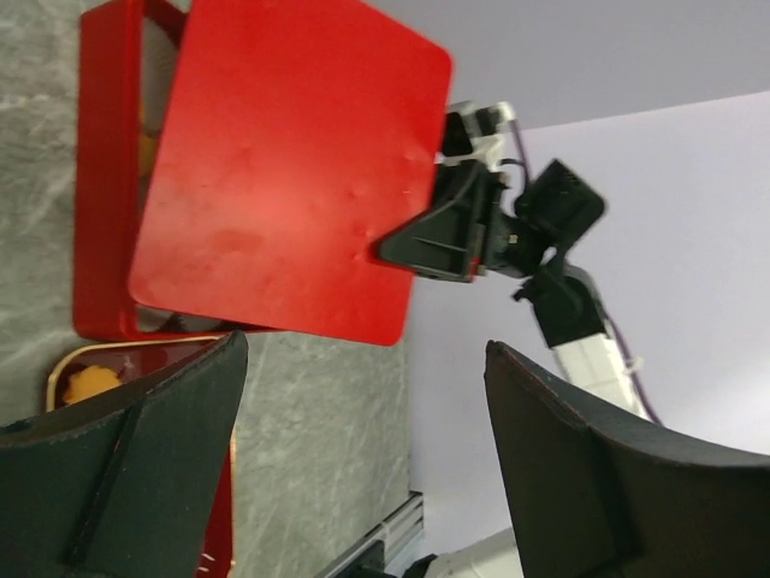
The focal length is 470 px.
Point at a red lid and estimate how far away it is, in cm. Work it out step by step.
Position in the image: (303, 129)
Endpoints: (162, 134), (431, 191)
Span in the image = √((431 − 162)² + (191 − 134)²) = 275 px
True span ≈ 19.4 cm
Distance = focal length × true span ÷ span in the image = 470 × 19.4 ÷ 275 = 33.2 cm
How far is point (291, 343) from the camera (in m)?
0.569
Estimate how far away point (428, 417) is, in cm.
94.4
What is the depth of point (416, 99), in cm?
35.8
